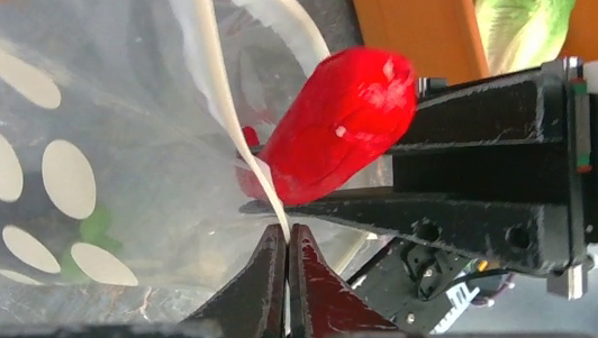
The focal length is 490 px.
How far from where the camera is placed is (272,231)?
0.435 feet

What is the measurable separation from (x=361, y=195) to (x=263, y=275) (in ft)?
0.318

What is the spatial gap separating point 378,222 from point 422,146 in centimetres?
3.3

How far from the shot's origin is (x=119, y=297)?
392mm

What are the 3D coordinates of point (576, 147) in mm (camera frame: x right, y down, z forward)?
(86, -7, 151)

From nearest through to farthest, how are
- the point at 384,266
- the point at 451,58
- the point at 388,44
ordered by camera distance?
the point at 451,58
the point at 388,44
the point at 384,266

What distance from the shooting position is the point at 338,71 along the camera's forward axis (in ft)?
0.409

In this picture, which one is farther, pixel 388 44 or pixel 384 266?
pixel 384 266

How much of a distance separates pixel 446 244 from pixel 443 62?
285 millimetres

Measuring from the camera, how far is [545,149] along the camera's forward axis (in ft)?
0.514

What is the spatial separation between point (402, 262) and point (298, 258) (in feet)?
1.505

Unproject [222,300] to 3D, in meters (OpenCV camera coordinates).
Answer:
(-0.014, 0.024, 0.087)

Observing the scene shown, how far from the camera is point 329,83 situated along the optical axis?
0.415 feet

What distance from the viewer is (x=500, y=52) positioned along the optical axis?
434 mm

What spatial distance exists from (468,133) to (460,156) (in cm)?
1.4

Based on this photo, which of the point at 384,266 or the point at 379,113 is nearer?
the point at 379,113

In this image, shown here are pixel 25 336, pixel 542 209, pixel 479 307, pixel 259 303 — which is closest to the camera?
pixel 25 336

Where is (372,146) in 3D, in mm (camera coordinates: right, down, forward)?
(19, -6, 129)

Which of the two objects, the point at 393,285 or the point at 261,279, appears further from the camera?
the point at 393,285

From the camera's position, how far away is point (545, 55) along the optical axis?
0.446 metres

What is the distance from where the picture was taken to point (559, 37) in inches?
17.60

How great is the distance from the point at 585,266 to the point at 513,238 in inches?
1.07

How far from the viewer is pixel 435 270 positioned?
55.8 centimetres
